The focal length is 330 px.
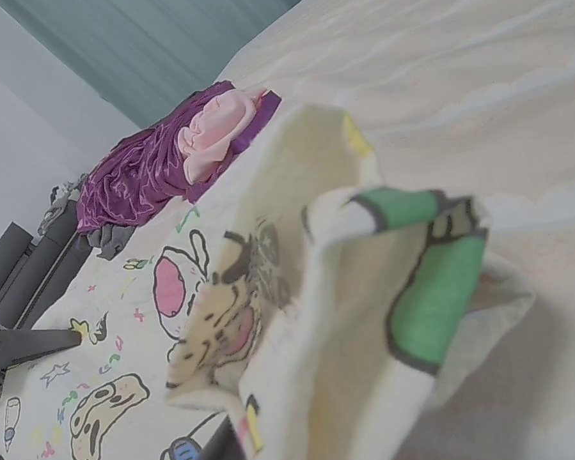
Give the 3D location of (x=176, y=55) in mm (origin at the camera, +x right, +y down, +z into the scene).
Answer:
(-660, -1036, 1764)

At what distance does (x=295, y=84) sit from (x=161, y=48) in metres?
1.794

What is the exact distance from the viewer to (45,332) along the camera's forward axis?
19.8 centimetres

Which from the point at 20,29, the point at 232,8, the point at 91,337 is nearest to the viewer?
the point at 91,337

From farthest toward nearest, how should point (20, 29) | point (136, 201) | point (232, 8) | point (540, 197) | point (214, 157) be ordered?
point (20, 29) > point (232, 8) > point (136, 201) > point (214, 157) > point (540, 197)

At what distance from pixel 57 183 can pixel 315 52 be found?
2.312 m

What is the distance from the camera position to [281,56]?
0.552 metres

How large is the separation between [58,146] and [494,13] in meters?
2.499

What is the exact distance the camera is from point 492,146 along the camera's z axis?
0.432ft

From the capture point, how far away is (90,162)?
2.028 m

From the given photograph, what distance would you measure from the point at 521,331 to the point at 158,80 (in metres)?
2.294

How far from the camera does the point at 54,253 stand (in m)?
1.761

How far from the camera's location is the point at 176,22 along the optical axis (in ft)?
5.182

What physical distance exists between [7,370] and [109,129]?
7.730ft

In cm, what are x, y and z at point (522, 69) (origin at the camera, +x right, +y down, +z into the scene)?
(12.4, -8.3, 14.1)

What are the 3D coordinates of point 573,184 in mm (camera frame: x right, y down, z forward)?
(102, -15, 96)

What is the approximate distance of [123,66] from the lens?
188.7cm

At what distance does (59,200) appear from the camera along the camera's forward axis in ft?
6.256

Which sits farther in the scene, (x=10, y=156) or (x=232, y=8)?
(x=10, y=156)

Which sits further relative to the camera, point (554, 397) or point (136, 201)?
point (136, 201)

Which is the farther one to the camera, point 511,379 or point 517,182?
point 517,182

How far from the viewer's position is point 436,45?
0.216 metres

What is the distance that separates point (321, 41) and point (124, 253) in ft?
1.471
